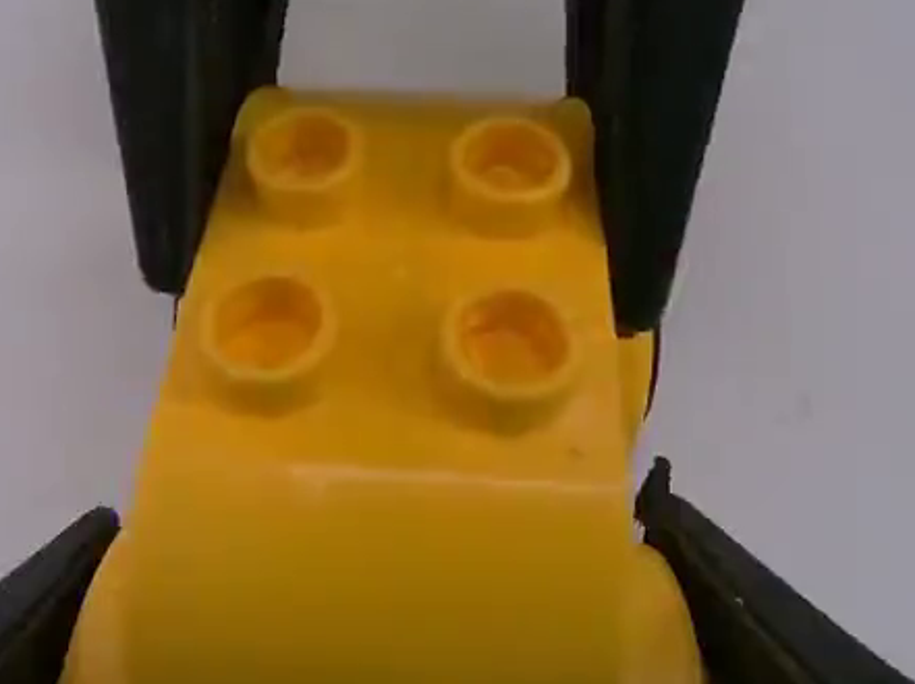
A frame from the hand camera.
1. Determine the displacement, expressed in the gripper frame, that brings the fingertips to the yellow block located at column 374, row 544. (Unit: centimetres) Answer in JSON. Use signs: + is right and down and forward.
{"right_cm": -0.1, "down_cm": -3.3, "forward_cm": -3.1}
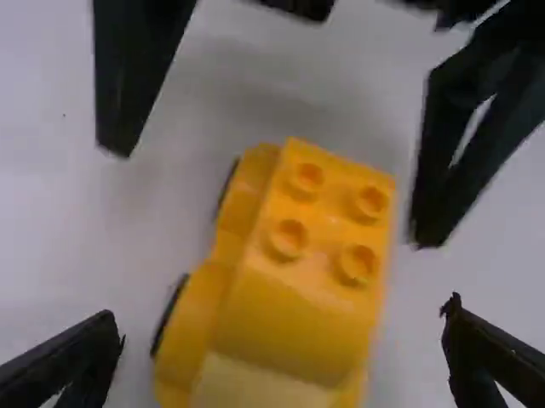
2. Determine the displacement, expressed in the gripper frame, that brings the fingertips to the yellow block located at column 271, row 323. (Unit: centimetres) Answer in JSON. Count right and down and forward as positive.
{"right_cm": -0.2, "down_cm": -1.6, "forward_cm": -1.5}
